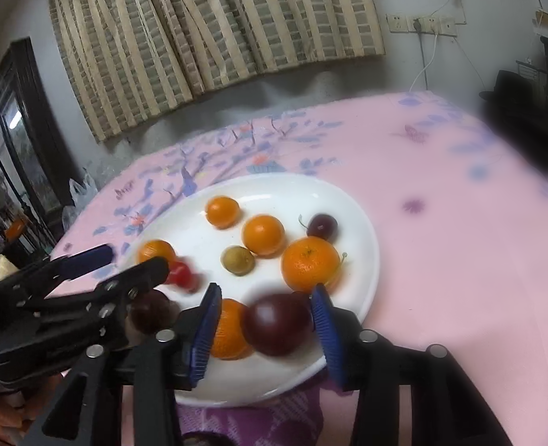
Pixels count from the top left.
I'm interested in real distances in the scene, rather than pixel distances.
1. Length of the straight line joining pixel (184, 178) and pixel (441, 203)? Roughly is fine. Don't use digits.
forty-one centimetres
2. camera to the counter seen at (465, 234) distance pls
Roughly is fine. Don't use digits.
eighteen centimetres
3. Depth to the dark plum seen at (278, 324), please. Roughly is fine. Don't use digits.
thirteen centimetres
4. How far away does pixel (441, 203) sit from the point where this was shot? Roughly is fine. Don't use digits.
twenty-one centimetres
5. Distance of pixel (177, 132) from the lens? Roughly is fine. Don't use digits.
one hundred eight centimetres
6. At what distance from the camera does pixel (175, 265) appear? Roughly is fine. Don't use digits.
twenty-two centimetres
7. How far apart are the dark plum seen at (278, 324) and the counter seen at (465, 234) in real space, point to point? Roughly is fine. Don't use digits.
eighteen centimetres
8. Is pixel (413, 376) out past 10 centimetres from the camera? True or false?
false
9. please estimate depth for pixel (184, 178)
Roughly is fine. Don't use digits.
forty-three centimetres
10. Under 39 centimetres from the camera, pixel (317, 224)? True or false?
true
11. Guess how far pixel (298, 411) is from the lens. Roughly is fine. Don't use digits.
twelve centimetres
